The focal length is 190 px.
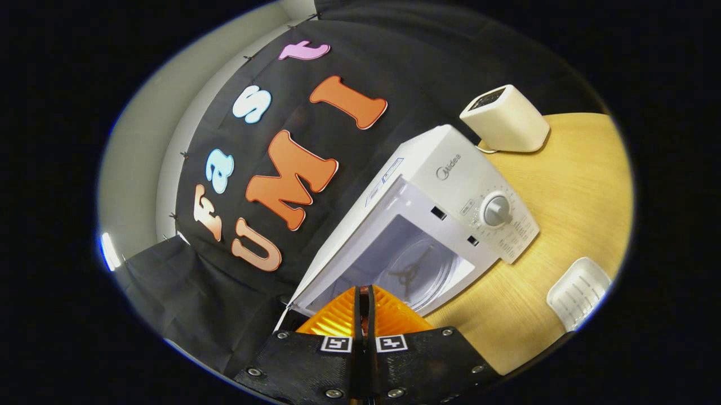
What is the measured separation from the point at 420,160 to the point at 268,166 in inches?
26.86

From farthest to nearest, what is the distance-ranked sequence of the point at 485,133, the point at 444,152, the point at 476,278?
the point at 485,133
the point at 476,278
the point at 444,152

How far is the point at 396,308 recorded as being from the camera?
9.7cm

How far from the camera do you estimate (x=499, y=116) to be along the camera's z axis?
0.25 metres

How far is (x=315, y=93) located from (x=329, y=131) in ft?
0.69

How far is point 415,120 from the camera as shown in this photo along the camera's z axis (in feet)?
1.87

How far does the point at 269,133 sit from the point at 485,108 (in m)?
0.76

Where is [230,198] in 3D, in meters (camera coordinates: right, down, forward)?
(-0.646, -0.048, 0.706)

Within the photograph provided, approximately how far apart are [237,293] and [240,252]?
0.26 m

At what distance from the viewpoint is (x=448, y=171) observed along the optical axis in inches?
6.31

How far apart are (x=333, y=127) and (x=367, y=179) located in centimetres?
25.7

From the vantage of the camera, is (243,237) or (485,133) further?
(243,237)

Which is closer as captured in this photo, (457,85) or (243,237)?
(457,85)

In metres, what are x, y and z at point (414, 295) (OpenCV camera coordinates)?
(0.109, 0.210, 0.325)

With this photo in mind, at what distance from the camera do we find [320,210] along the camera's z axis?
70.0 centimetres

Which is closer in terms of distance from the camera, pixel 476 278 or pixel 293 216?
pixel 476 278

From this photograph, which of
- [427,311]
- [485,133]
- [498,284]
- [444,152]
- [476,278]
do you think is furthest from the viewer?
[485,133]

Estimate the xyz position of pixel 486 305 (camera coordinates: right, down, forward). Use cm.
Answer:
(20.3, 18.3, 19.6)

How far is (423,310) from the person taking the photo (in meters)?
0.28

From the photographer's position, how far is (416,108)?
558 mm

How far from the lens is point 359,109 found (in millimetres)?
578

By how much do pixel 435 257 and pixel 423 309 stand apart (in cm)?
13.1

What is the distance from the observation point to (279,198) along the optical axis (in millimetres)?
696
